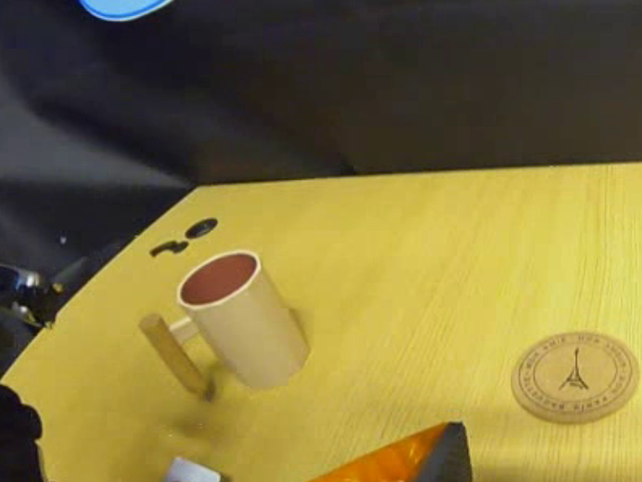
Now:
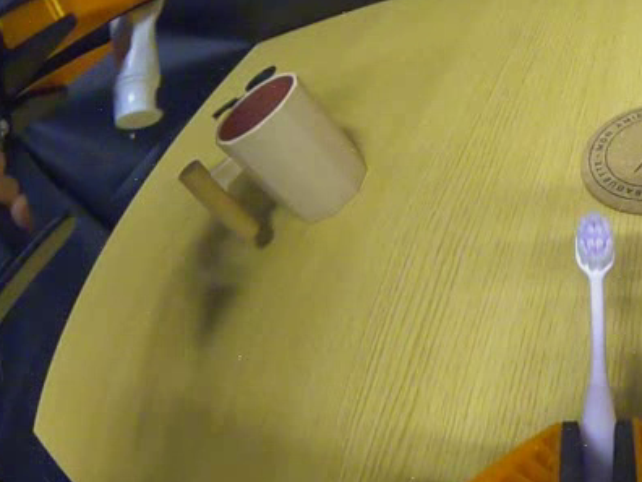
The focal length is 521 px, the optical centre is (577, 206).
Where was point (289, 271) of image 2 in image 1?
[234, 430]
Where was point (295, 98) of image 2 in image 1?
[254, 278]
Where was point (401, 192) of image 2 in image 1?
[341, 380]
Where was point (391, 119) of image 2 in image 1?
[332, 305]
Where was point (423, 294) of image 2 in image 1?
hidden
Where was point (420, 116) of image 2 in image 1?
[360, 308]
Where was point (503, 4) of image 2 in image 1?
[442, 205]
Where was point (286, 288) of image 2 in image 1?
[228, 448]
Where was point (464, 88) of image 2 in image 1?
[402, 288]
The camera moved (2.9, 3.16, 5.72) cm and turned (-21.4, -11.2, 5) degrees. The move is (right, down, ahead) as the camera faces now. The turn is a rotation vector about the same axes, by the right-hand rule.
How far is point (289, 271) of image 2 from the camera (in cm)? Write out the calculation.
Same point in image 1: (234, 430)
Lens distortion: too large to triangulate
Depth: about 34.6 cm
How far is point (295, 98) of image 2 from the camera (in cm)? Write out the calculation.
Same point in image 1: (254, 278)
Lens distortion: too large to triangulate
Depth: about 31.8 cm
